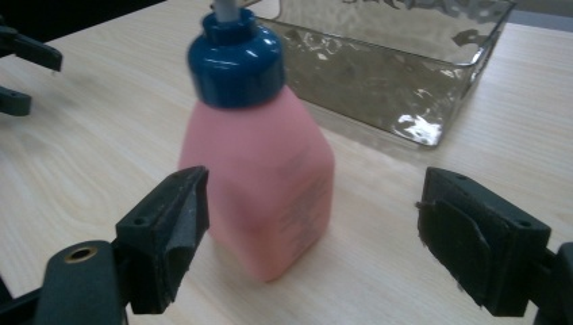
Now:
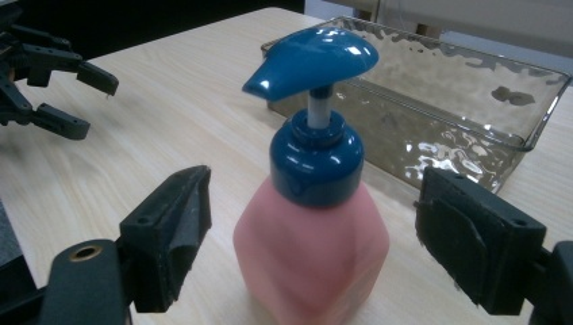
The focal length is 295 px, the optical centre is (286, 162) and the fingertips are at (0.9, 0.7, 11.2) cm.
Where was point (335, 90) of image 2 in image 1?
[288, 36]
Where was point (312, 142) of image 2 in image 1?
[225, 35]
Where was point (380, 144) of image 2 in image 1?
[339, 91]
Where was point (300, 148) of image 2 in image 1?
[216, 46]
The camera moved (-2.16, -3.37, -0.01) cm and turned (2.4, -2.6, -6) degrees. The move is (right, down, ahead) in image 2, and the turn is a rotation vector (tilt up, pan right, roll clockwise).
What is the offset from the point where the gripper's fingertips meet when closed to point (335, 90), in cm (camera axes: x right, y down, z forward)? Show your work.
Match in image 1: (288, 36)
Lens distortion: small
Corrected for the turn = (288, 36) rotated by (-2.4, 2.6, 6) degrees = (314, 52)
Parallax in y = 52 - 90 = -38 px
Pixels from centre = 52 - 162 = -110 px
Depth = (focal length × move down - pixels from centre × move ahead) / parallax = (295 × (-3.37) - (-110) × (-0.01)) / (-38) = (-994.15 - 1.1) / (-38) = -995.25 / (-38) = 26.2 cm
Right of the camera = (x - centre x) × depth / focal length = (335 - 286) × 26.2 / 295 = 4.4 cm
Down from the camera = (y - centre y) × depth / focal length = (90 - 162) × 26.2 / 295 = -6.4 cm
From the fingertips = (right, down, depth) - fingertips = (4.4, -6.4, 26.2) - (0.9, 0.7, 11.2) = (3.5, -7.1, 15.0) cm
Between the fingers? no
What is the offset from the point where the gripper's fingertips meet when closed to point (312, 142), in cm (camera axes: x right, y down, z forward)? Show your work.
Match in image 1: (225, 35)
Lens distortion: small
Corrected for the turn = (225, 35) rotated by (-2.4, 2.6, 6) degrees = (252, 45)
Parallax in y = 45 - 142 = -97 px
Pixels from centre = 45 - 162 = -117 px
Depth = (focal length × move down - pixels from centre × move ahead) / parallax = (295 × (-3.37) - (-117) × (-0.01)) / (-97) = (-994.15 - 1.17) / (-97) = -995.32 / (-97) = 10.3 cm
Right of the camera = (x - centre x) × depth / focal length = (312 - 286) × 10.3 / 295 = 0.9 cm
Down from the camera = (y - centre y) × depth / focal length = (142 - 162) × 10.3 / 295 = -0.7 cm
From the fingertips = (right, down, depth) - fingertips = (0.9, -0.7, 10.3) - (0.9, 0.7, 11.2) = (0.0, -1.4, -0.9) cm
Between the fingers? maybe
